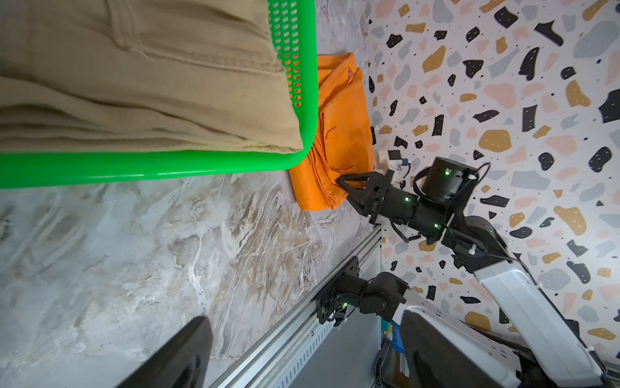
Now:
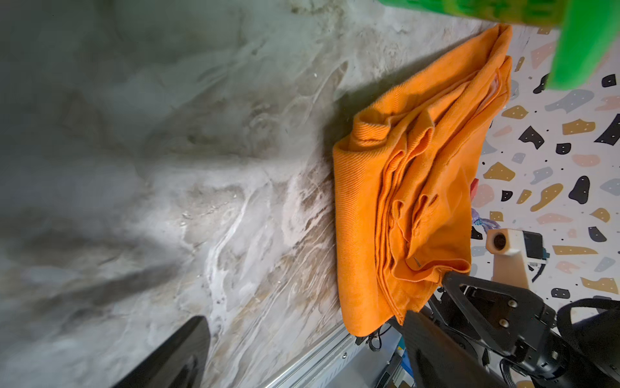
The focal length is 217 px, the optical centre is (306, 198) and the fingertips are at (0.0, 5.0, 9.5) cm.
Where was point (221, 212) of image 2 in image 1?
[190, 248]
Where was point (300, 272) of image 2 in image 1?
[245, 272]
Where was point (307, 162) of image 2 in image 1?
[227, 213]
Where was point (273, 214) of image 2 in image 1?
[217, 243]
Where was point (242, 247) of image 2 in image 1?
[205, 263]
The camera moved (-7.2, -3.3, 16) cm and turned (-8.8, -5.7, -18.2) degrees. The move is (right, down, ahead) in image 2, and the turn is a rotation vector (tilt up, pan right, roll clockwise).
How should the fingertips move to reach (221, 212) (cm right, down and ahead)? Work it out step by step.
In image 1: (190, 248)
Lens distortion: small, but non-square pixels can throw off triangulation
Depth by eye ≈ 11.1 cm
Right of the camera = (x - centre x) * depth / focal length = (221 - 306) * 11.1 / 217 = -4.3 cm
Down from the camera = (y - centre y) * depth / focal length = (212 - 198) * 11.1 / 217 = 0.7 cm
Offset = (right, down, depth) - fingertips = (-4.3, 0.7, 11.1) - (0.0, 5.0, 9.5) = (-4.3, -4.3, 1.6) cm
Is that point where the fingertips would close? no
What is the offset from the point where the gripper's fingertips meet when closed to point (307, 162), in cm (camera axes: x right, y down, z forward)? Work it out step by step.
In image 1: (227, 213)
Lens distortion: small
With the camera's turn undone = (227, 213) rotated by (8.8, 5.7, 18.2) degrees = (254, 159)
Parallax in x = 254 - 307 = -53 px
Pixels from centre = 254 - 306 = -52 px
Depth = (focal length * move right - pixels from centre * move ahead) / parallax = (217 * (-7.2) - (-52) * 16) / (-53) = (-1562.4 - (-832)) / (-53) = -730.4 / (-53) = 13.8 cm
Right of the camera ≈ 0.1 cm
Down from the camera ≈ -2.1 cm
Offset = (right, down, depth) - fingertips = (0.1, -2.1, 13.8) - (0.0, 5.0, 9.5) = (0.1, -7.1, 4.3) cm
Is that point where the fingertips would close? no
